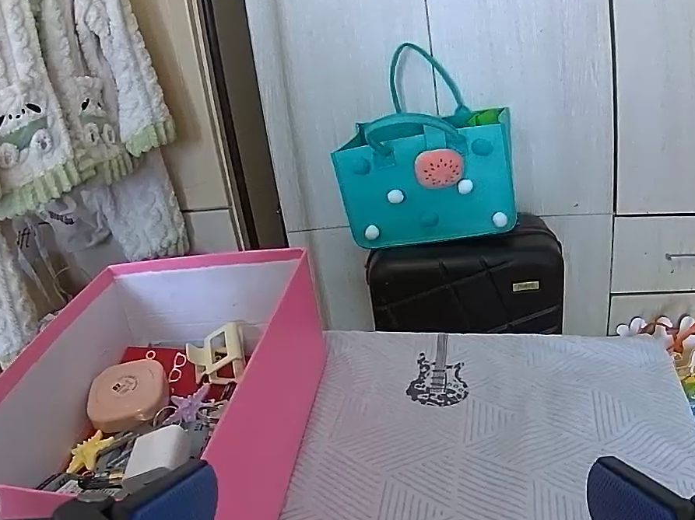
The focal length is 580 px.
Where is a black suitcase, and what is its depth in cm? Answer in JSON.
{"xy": [498, 281], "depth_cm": 100.5}
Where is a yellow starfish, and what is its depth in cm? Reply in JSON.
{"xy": [87, 453], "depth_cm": 40.8}
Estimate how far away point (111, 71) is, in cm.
103.0
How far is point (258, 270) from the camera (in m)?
0.494
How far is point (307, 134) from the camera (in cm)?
112.4
